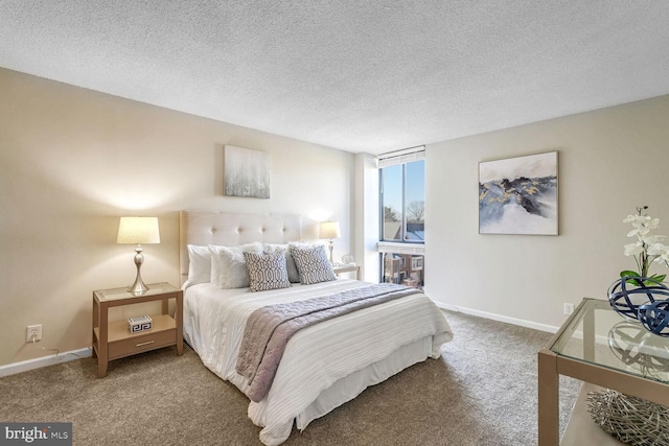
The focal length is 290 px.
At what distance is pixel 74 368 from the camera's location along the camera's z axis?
7.99 feet

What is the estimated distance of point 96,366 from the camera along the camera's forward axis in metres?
2.47

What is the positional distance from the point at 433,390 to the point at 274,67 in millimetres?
2711

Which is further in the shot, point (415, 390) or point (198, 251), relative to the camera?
point (198, 251)

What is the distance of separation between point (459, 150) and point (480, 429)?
10.9 ft

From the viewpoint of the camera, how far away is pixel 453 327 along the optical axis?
3484 mm

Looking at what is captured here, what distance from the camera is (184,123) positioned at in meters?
3.20

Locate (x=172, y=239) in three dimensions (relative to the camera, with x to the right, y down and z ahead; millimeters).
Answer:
(-1718, 178, 3127)

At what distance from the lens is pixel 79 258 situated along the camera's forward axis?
2.62 metres

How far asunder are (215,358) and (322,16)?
2.54 m

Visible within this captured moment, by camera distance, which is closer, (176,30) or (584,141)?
(176,30)

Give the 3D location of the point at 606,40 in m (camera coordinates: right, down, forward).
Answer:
(1.76, -1.18, 1.90)

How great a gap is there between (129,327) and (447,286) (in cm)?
379

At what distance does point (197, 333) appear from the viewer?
271cm

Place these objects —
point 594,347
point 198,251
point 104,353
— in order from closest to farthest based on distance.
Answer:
point 594,347 < point 104,353 < point 198,251

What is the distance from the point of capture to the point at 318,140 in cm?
427

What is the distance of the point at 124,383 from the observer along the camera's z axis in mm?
2221

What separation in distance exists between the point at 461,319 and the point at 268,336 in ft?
9.42

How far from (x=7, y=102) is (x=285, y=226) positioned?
272cm

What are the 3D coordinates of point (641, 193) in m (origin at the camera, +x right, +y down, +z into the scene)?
(2.94, -0.28, 2.82)

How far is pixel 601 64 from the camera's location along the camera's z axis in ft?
7.18

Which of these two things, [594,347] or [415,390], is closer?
[594,347]

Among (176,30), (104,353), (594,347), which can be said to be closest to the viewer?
(594,347)
